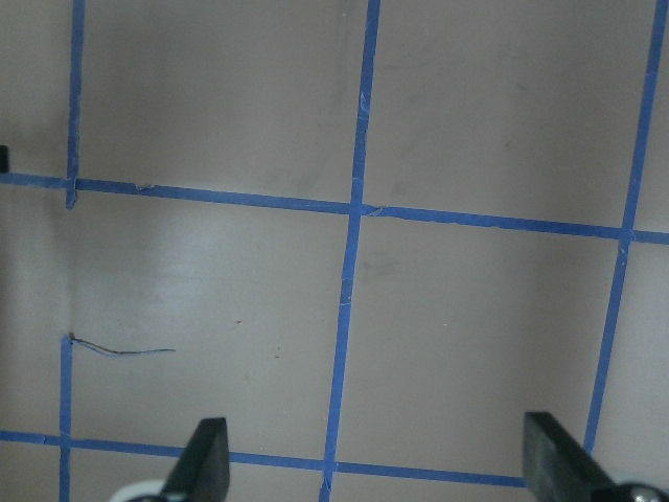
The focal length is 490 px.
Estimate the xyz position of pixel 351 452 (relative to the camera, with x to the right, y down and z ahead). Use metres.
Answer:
(0.014, 0.188, 0.453)

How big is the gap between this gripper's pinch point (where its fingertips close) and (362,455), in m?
0.323

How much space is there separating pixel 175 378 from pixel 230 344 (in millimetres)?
60

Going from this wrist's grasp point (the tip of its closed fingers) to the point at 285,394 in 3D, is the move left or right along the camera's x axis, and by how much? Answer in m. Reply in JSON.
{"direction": "left", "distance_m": 0.058}

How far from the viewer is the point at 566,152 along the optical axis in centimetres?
41.5

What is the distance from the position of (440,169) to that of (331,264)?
0.408 feet

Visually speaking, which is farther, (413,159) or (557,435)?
(413,159)

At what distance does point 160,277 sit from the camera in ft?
1.414

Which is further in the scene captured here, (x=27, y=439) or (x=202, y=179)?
(x=27, y=439)

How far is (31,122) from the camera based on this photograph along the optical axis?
413 millimetres

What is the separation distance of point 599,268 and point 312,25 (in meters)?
0.324

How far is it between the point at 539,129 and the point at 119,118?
0.357 meters

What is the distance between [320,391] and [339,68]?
284 millimetres

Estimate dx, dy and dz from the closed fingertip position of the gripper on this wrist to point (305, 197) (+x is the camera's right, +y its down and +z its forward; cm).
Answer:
(-3.9, -10.4, 26.1)

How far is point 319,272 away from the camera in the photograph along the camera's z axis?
430mm

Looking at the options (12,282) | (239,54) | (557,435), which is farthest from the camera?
(12,282)

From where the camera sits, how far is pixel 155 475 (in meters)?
0.456

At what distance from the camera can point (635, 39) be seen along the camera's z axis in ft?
1.321

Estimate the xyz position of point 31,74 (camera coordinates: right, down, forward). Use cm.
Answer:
(-25.7, -14.9, 40.7)

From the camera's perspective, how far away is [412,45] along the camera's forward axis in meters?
0.404

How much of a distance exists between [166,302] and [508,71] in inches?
14.01

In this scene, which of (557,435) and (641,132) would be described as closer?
(557,435)

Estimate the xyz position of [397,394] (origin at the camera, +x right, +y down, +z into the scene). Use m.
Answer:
(0.056, 0.132, 0.446)

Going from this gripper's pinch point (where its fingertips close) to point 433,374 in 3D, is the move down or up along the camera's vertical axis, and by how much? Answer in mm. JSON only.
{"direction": "down", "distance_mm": 55}

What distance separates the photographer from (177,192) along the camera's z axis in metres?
0.420

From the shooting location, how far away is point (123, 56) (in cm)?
40.5

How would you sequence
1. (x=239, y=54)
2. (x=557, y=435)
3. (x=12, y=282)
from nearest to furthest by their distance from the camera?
(x=557, y=435) < (x=239, y=54) < (x=12, y=282)
